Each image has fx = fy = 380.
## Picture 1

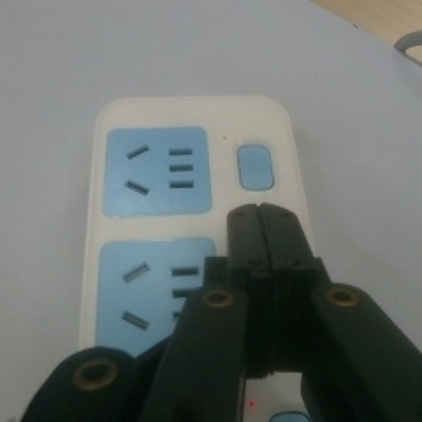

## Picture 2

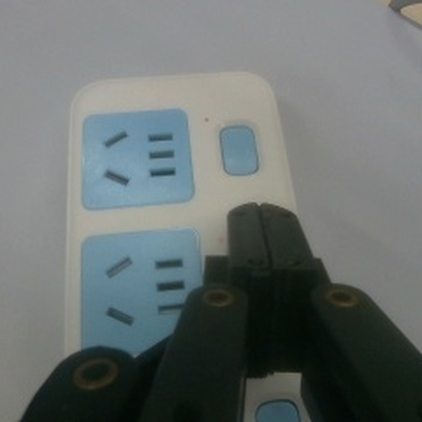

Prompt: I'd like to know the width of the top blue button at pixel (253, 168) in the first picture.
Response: About 1.2 cm.

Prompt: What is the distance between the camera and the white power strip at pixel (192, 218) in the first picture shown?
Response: About 12.1 cm.

